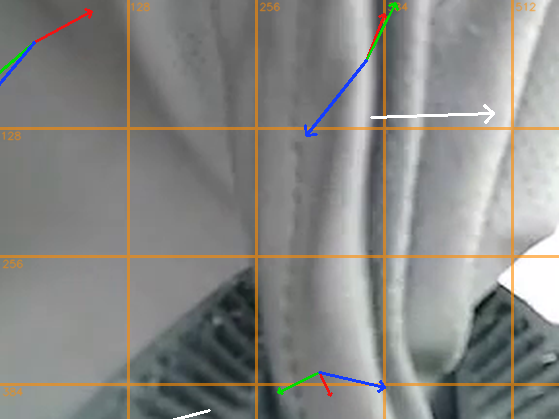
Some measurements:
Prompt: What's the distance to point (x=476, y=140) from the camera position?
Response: About 5.1 inches from the camera.

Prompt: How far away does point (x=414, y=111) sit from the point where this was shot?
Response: 5.0 inches.

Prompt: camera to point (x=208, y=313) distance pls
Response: Its depth is about 5.4 inches.

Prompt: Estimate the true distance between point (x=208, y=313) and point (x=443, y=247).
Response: Roughly 1.4 inches in a straight line.

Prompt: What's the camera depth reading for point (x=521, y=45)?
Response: It's 5.0 inches away.

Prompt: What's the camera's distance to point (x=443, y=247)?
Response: 5.2 inches.

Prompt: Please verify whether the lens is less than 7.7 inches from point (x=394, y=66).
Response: Yes

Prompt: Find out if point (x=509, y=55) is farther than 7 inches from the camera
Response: No

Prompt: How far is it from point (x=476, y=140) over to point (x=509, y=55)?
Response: Approximately 0.5 inches.

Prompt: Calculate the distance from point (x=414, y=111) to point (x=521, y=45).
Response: Looks like 0.7 inches.

